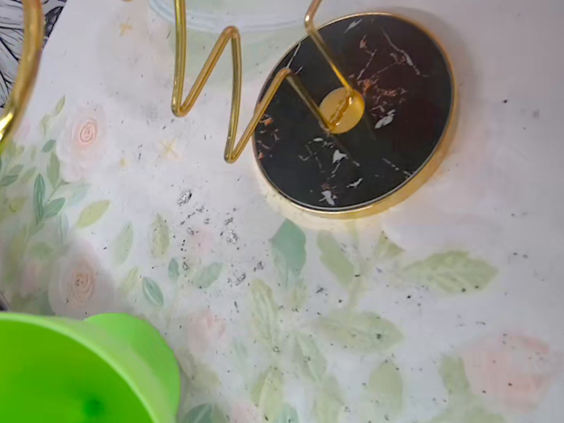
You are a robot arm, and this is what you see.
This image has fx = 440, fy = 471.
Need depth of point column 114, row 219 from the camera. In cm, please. 46.7 centimetres
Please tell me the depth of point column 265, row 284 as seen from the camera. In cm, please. 38.4 centimetres
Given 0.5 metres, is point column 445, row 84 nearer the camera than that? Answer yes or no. Yes
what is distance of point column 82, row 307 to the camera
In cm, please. 45.9 centimetres
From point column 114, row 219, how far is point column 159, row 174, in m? 0.072 metres
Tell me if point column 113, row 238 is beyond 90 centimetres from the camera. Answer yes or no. No
